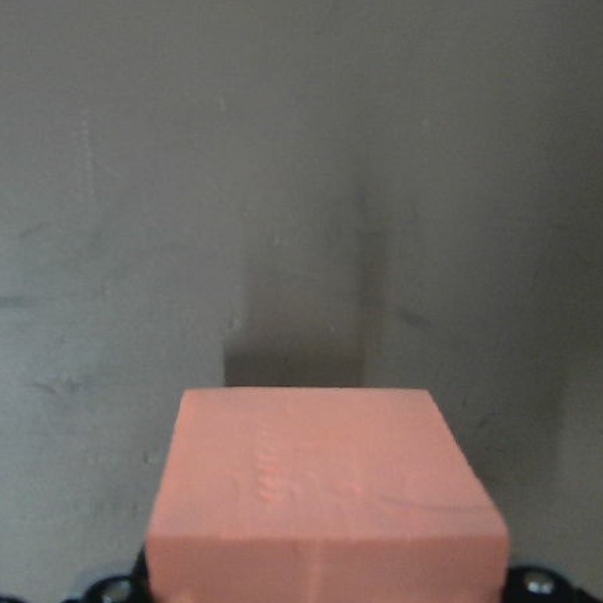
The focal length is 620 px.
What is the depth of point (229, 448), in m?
0.128
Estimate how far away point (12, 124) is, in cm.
15.7
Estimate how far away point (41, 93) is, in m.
0.155
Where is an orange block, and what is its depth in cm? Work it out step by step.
Pixel: (308, 504)
Endpoints: (156, 502), (490, 502)
Size in pixels = 490 − 156 = 334 px
True size ≈ 5.9 cm
Depth = focal length × true size ÷ size in pixels = 620 × 5.9 ÷ 334 = 11.0 cm
